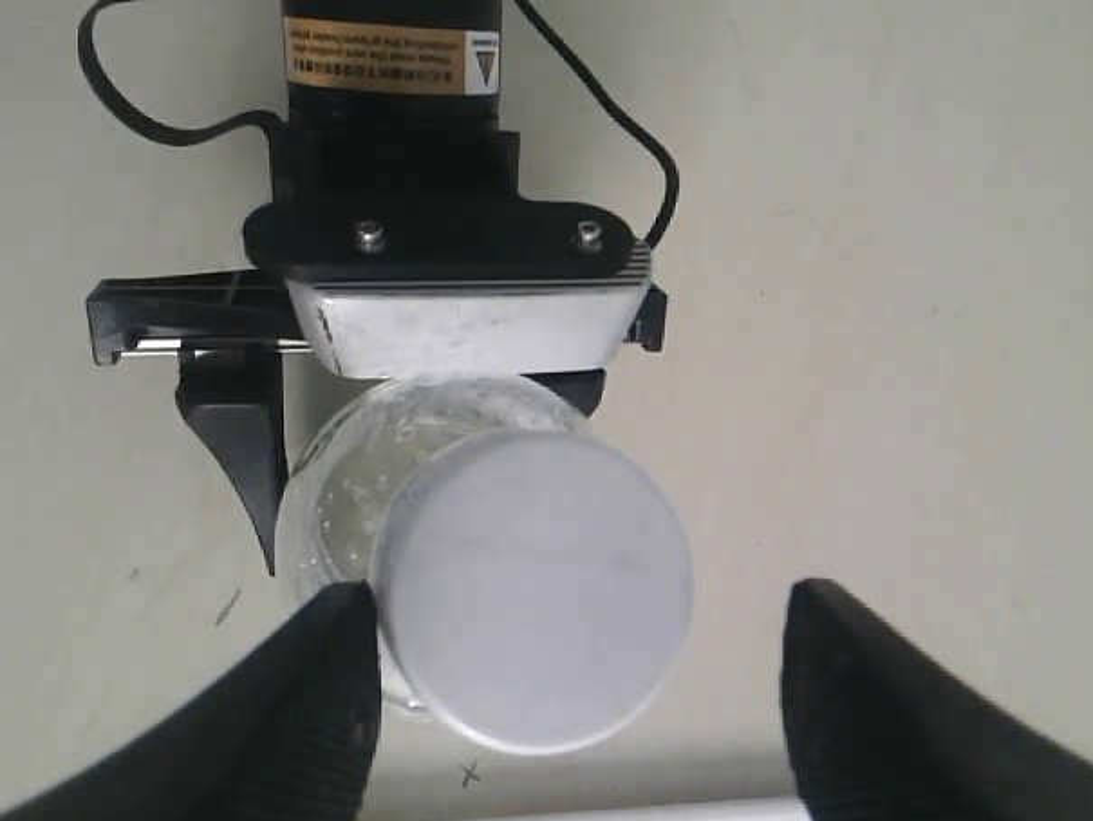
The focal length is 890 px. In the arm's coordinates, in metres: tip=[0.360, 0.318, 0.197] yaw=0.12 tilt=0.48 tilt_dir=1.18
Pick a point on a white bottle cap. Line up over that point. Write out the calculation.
White bottle cap: at (535, 583)
Going straight down, the gripper lands at: (586, 649)
Error right in the image ~ -0.010 m
Error up in the image ~ 0.010 m
Image right, in the arm's axes = (cos(yaw), sin(yaw)) = (cos(0.12), sin(0.12)) = (0.993, 0.120)
Image up, in the arm's axes = (-sin(yaw), cos(yaw)) = (-0.120, 0.993)
Move = error right * image right + error up * image up = -0.010 * (0.993, 0.120) + 0.010 * (-0.120, 0.993) = (-0.011, 0.009) m
Target = tip + move = (0.360, 0.318) + (-0.011, 0.009) = (0.349, 0.327) m
Distance to move = sqrt((-0.011)**2 + 0.009**2) = 0.014 m
Lined up to begin with (within 0.02 m)? 0.014 < 0.02, so yes
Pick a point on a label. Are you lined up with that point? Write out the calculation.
Label: at (347, 55)
Going straight down, the gripper lands at: (586, 649)
Error right in the image ~ -0.032 m
Error up in the image ~ 0.124 m
Image right, in the arm's axes = (cos(yaw), sin(yaw)) = (cos(0.12), sin(0.12)) = (0.993, 0.120)
Image up, in the arm's axes = (-sin(yaw), cos(yaw)) = (-0.120, 0.993)
Move = error right * image right + error up * image up = -0.032 * (0.993, 0.120) + 0.124 * (-0.120, 0.993) = (-0.047, 0.119) m
Target = tip + move = (0.360, 0.318) + (-0.047, 0.119) = (0.313, 0.437) m
Distance to move = sqrt((-0.047)**2 + 0.119**2) = 0.128 m
Lined up (within 0.02 m)? 0.128 >= 0.02, so no
